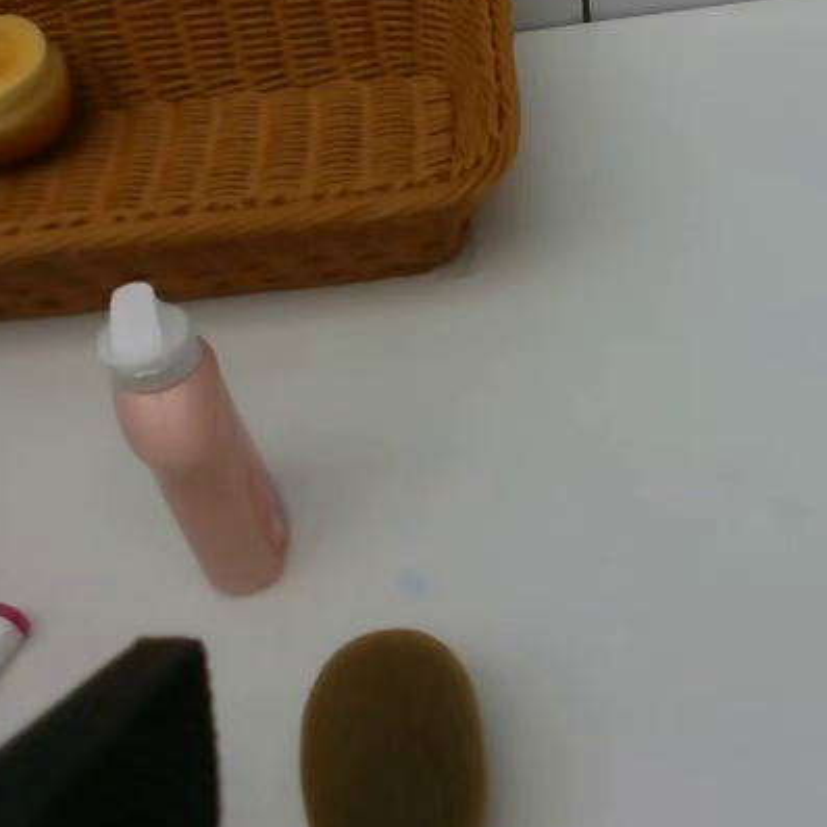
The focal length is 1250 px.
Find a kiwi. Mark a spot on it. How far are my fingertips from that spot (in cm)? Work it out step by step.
Where the fingertips would meet: at (627, 698), depth ≈ 12.0 cm
Kiwi: at (392, 746), depth ≈ 36.5 cm
Ahead = object depth − fingertip depth = 36.5 − 12.0 = 24.5 cm
Right of the fingertips ≈ -5.9 cm
Down from the fingertips ≈ 7.7 cm
Straight-line distance = √(ahead² + right² + down²) = √(24.5² + (-5.9)² + 7.7²) = 26.4 cm
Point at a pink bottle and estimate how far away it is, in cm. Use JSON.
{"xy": [198, 463], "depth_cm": 38.8}
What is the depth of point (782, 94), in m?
0.605
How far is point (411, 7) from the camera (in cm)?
61.5
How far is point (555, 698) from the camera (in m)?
0.408
